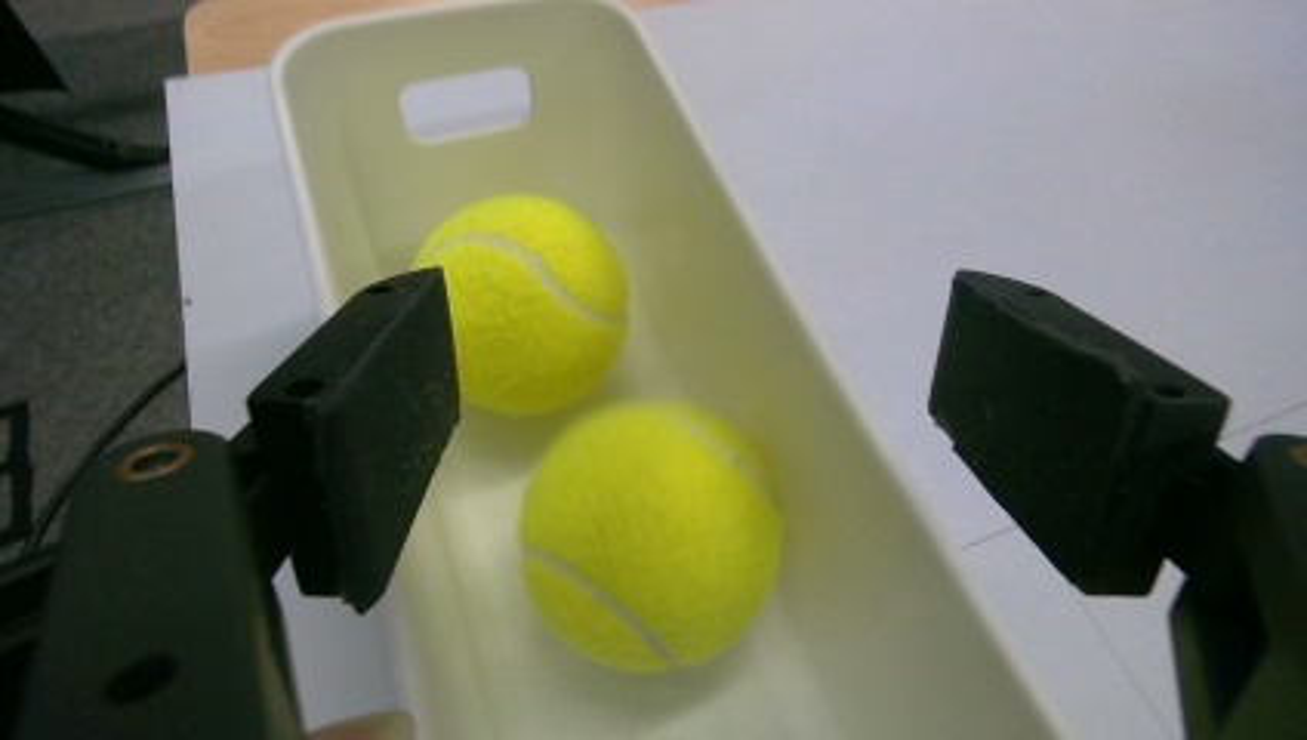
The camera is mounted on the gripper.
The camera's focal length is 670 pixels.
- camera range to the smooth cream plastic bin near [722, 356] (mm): 191
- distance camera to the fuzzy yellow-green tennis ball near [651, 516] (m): 0.155
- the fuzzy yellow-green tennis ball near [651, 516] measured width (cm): 6.5
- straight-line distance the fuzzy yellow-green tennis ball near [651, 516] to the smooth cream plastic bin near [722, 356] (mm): 56
